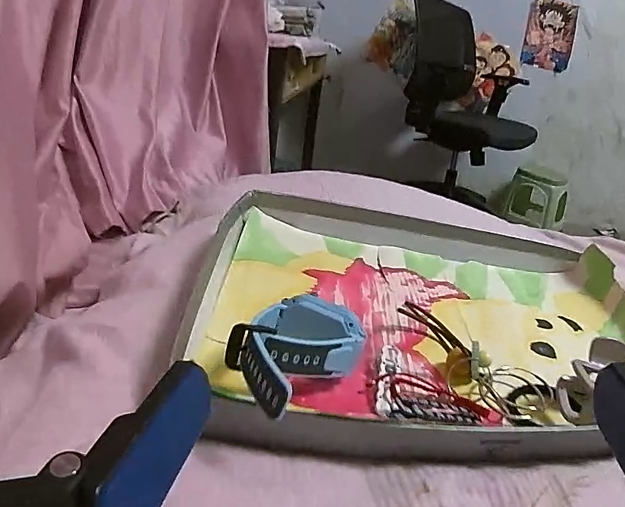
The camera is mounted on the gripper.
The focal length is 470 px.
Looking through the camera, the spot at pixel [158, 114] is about 83.6 cm away.
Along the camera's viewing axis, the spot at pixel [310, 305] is 26.2 cm out.
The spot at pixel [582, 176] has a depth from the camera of 209.9 cm.
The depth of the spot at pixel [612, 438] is 8.6 cm.
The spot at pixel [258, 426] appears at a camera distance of 20.5 cm.
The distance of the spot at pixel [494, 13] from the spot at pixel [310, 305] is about 211.8 cm.
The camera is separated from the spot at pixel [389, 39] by 196.8 cm.
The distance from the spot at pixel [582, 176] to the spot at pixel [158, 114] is 211.1 cm.
